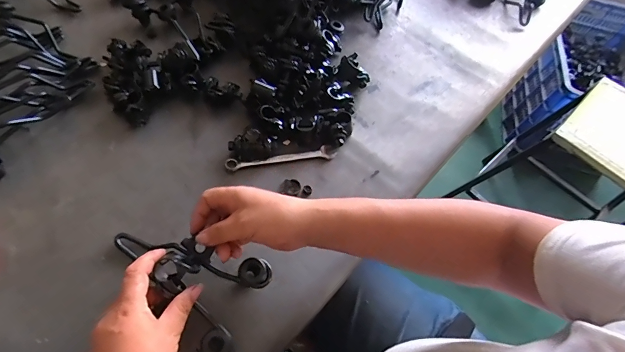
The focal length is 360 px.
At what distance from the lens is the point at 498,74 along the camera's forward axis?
2.180ft

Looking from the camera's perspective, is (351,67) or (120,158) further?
(351,67)

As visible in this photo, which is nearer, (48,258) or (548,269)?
(548,269)

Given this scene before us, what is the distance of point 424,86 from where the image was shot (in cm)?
66.2

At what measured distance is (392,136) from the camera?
0.592 meters

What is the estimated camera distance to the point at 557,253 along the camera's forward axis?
12.90 inches

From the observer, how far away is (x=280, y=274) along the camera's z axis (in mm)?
460

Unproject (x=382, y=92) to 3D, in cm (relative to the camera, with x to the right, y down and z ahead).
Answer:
(12.1, -14.6, 63.9)

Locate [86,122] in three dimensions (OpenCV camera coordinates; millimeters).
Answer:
(-345, -81, 525)

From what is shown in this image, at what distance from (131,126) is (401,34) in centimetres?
53.0

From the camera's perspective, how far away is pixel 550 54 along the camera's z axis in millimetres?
1357

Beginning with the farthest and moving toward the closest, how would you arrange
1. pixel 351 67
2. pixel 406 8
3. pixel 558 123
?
pixel 558 123
pixel 406 8
pixel 351 67

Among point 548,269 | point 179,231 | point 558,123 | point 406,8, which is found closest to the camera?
point 548,269

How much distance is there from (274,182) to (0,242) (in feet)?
1.169

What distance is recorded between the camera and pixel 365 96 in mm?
628

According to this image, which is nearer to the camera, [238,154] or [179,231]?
[179,231]

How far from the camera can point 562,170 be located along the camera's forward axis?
136.3 cm

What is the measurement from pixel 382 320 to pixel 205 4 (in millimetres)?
642

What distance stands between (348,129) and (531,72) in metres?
1.243

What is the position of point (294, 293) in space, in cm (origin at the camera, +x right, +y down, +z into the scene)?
(-2.3, 14.4, 45.7)

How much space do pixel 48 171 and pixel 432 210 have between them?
1.663ft

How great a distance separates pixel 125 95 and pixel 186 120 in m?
0.097

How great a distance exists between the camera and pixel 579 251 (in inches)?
12.44
